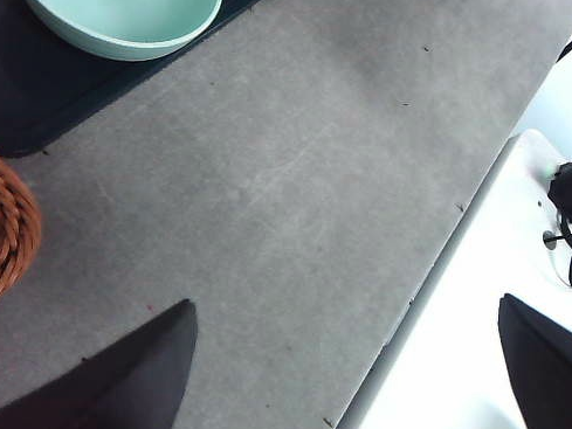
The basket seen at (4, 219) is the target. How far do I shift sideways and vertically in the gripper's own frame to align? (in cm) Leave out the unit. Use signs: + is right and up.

[-15.9, -3.0]

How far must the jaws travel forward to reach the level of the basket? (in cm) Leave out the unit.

11.8

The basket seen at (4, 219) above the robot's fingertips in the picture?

yes

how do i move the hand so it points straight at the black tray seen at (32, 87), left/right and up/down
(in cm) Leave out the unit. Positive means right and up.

[-18.9, 1.4]

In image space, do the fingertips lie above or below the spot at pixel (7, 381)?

above

